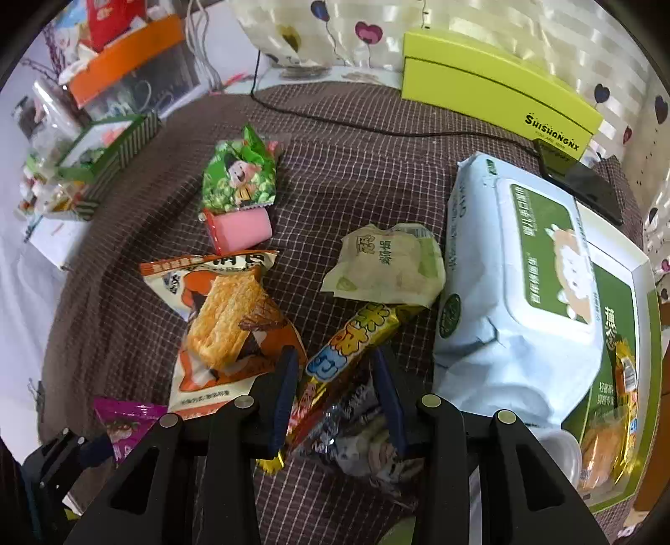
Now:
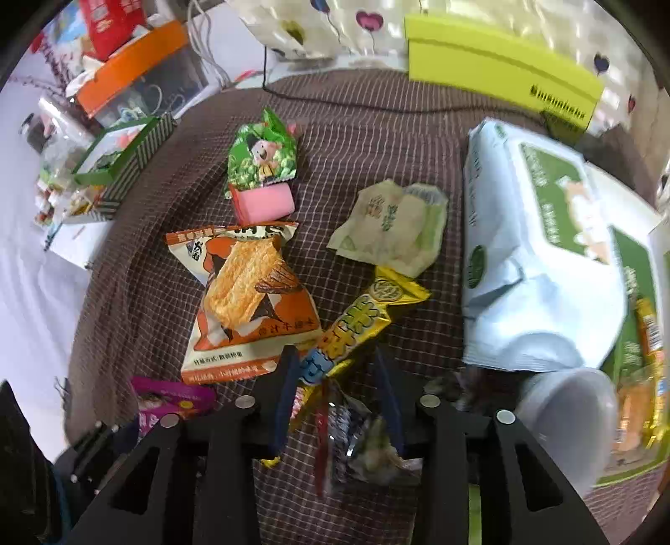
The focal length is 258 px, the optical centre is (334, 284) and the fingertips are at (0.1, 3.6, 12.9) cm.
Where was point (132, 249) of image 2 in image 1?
[105, 260]
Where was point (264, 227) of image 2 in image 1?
[243, 256]
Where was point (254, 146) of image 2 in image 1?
[232, 166]
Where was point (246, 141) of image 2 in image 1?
[223, 160]
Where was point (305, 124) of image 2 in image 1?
[287, 141]
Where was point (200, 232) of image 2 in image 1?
[176, 262]
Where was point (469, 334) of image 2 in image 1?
[438, 381]
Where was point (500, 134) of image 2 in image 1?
[491, 171]
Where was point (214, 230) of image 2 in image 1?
[191, 260]
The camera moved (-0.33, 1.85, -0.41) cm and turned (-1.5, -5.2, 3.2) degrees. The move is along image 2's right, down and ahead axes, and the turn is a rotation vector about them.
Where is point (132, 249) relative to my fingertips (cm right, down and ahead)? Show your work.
Same point in image 1: (105, 260)
Lens distortion: too large to triangulate
Estimated depth ≈ 21.2 cm
Right of the camera ≈ -21.7 cm
Down from the camera ≈ -3.8 cm
From the fingertips = (right, down, depth) − fingertips = (-21.7, -3.8, 21.2) − (0.1, 3.6, 12.9) = (-21.8, -7.4, 8.3) cm
Would the fingertips close on that exact spot? no
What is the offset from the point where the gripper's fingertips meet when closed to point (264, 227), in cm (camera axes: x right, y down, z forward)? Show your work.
Same point in image 1: (243, 256)
Lens distortion: too large to triangulate
Estimated depth ≈ 14.9 cm
Right of the camera ≈ -4.2 cm
Down from the camera ≈ -3.5 cm
From the fingertips = (right, down, depth) − fingertips = (-4.2, -3.5, 14.9) − (0.1, 3.6, 12.9) = (-4.3, -7.1, 2.0) cm
Would the fingertips close on that exact spot? no
